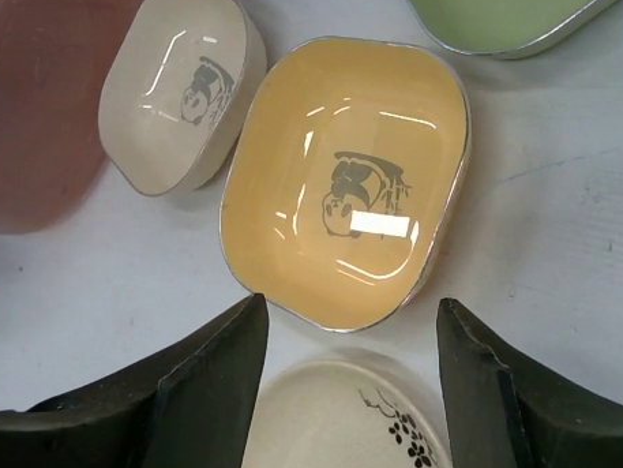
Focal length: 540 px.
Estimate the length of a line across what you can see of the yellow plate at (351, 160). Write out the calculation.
Real size ≈ 14.4 cm
Edges: (296, 314), (390, 43)
Size in pixels = √((390 − 296)² + (314 − 43)²) = 287 px
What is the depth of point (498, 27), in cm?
26.4
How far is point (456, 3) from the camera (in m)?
0.275
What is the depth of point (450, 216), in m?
0.243
